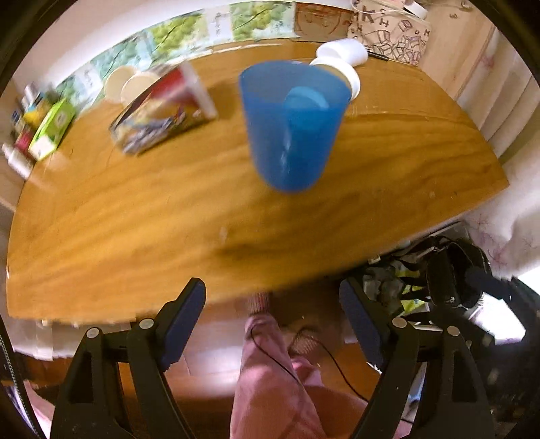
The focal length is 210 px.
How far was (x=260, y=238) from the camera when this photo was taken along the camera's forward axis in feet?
0.572

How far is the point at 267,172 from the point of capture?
165 millimetres

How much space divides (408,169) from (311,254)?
0.538 ft

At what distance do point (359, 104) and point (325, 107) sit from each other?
214 millimetres

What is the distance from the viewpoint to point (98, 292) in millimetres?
153

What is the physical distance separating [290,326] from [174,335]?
834 mm

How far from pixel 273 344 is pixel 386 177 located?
1.653 ft

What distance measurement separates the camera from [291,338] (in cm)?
78.2

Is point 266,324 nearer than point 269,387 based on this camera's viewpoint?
No

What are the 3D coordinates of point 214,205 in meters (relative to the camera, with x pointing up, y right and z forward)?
(0.019, -0.052, 0.185)

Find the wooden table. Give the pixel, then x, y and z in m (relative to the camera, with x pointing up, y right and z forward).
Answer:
(135, 209), at (0.017, -0.142, 0.185)

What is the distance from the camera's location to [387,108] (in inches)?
9.70

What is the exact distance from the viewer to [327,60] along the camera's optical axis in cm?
17.6

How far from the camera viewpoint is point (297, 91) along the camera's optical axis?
0.328 ft

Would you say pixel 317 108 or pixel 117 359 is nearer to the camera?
pixel 117 359

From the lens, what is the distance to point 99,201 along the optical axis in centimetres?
19.0

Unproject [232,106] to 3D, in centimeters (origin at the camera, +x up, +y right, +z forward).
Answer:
(15.6, -4.9, 23.7)

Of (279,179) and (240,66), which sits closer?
(279,179)
